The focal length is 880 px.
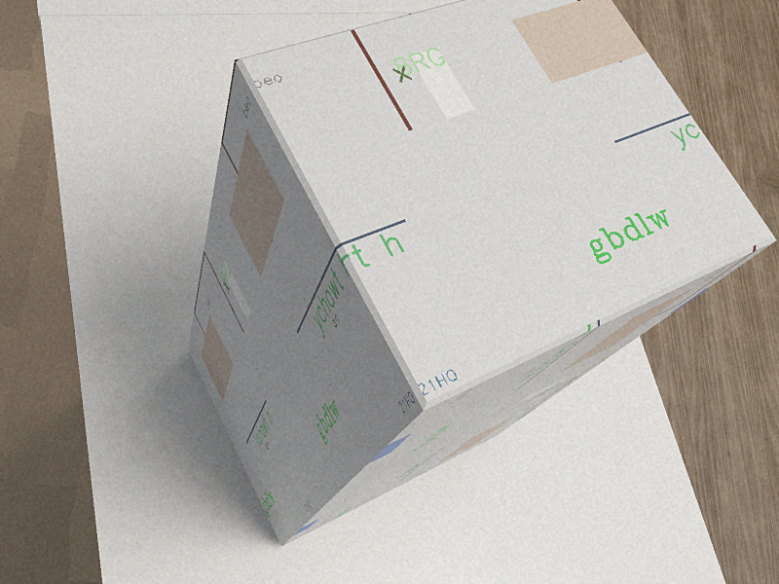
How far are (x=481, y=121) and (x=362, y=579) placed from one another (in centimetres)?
15.0

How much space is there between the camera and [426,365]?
127 millimetres

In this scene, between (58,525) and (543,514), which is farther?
(58,525)

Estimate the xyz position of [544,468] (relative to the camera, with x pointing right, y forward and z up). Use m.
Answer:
(0.048, 0.275, -0.055)

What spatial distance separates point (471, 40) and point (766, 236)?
62mm

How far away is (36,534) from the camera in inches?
25.75

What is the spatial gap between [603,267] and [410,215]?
3.3 centimetres

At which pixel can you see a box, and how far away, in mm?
(442, 238), 136 mm

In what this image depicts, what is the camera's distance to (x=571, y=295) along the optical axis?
13.8 centimetres

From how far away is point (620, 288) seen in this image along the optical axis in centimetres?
14.1

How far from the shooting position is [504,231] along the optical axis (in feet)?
0.46

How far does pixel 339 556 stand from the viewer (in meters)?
0.25

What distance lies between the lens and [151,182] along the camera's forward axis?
280 mm

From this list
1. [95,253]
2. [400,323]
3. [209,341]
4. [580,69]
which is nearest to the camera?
[400,323]

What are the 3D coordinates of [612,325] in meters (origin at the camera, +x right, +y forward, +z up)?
(0.038, 0.148, -0.006)

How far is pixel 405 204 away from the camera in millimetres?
137

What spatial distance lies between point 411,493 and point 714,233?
139 mm

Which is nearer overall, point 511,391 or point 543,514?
point 511,391
